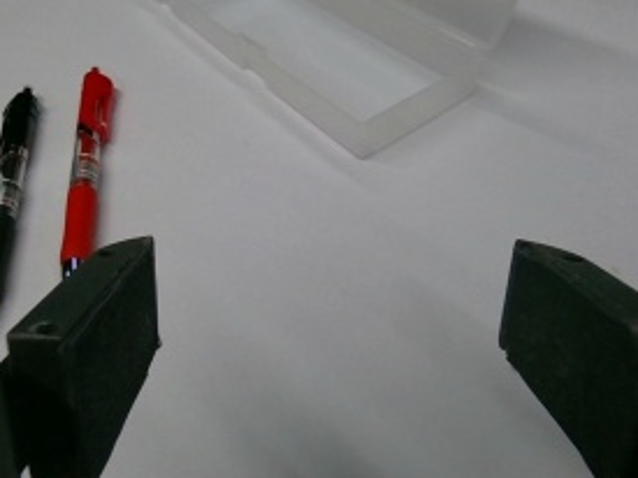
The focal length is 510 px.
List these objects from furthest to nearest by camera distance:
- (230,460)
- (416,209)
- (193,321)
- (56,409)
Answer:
(416,209) → (193,321) → (230,460) → (56,409)

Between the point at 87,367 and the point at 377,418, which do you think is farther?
the point at 377,418

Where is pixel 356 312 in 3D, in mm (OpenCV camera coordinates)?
(12, 24, 172)

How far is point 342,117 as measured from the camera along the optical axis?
21.3 centimetres

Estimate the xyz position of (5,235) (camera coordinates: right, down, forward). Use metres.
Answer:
(-0.125, -0.001, 0.192)

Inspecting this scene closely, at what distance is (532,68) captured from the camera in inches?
9.80

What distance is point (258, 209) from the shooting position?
202 mm

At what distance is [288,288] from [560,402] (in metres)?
0.10

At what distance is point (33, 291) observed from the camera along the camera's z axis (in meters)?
0.18

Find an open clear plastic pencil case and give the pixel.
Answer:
(335,38)

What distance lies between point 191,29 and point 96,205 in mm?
145

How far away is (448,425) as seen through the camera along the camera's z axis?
148mm

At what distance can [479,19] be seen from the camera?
234 mm

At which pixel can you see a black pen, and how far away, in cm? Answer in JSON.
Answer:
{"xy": [5, 209], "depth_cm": 19.9}

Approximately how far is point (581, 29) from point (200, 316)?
9.50 inches

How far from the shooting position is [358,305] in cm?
17.3

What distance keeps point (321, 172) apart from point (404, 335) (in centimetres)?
8.0

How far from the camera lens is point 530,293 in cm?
9.3

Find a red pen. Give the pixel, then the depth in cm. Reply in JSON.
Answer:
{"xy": [82, 161], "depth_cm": 21.1}

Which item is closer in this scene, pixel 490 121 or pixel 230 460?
pixel 230 460
